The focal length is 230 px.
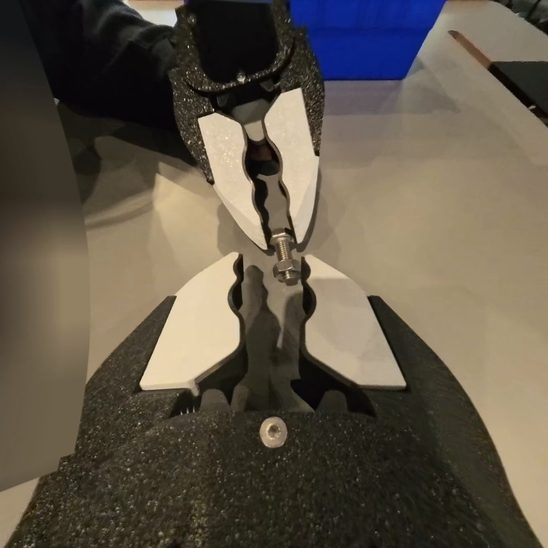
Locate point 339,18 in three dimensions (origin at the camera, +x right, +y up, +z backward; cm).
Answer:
(7.3, 28.4, -25.5)

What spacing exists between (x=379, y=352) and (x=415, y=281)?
132mm

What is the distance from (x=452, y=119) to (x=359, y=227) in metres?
0.218

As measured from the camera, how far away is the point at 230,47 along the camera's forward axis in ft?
0.444

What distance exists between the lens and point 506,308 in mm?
167

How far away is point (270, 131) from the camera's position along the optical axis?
0.470 feet

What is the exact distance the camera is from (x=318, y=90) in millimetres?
139

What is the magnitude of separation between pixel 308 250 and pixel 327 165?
0.349 feet

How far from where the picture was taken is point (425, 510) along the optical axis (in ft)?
0.127

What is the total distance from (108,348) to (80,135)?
0.242 metres

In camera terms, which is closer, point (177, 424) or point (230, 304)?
point (177, 424)

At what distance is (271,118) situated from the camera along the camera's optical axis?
14.2cm

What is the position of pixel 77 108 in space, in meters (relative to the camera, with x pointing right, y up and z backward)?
(-0.229, 0.193, -0.268)

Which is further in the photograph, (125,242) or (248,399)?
(125,242)

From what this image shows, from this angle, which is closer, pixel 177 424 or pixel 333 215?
pixel 177 424

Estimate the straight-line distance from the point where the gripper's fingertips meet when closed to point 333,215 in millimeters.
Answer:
92

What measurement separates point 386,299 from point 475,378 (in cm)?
6.9

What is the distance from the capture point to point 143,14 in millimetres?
403

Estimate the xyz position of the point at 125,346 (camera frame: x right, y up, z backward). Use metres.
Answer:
(-0.046, -0.023, -0.071)

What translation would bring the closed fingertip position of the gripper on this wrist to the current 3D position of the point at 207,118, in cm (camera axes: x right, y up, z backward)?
(-4.1, 8.8, -0.2)

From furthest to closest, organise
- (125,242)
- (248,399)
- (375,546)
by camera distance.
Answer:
(125,242)
(248,399)
(375,546)

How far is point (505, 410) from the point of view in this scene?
0.137m

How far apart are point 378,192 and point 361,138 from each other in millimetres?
83

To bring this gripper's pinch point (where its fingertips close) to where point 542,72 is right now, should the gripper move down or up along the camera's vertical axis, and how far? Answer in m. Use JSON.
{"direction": "up", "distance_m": 0.289}

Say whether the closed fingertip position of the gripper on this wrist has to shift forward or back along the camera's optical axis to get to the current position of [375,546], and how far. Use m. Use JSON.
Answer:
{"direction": "back", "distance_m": 0.107}

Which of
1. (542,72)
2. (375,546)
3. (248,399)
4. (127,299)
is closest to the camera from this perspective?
(375,546)

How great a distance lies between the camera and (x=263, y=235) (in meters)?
0.157
